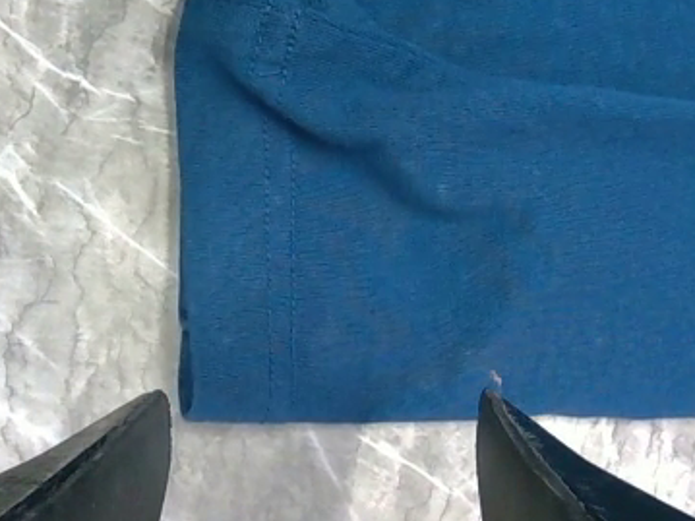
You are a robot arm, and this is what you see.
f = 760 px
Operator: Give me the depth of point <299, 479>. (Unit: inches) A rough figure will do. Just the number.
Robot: 8
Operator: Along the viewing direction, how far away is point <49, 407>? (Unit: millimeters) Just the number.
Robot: 181
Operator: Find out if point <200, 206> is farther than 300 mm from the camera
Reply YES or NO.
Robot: NO
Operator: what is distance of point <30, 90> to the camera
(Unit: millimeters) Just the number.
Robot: 169
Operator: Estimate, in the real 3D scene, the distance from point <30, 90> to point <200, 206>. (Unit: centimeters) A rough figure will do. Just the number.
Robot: 4
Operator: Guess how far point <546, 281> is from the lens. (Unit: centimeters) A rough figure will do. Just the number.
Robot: 20
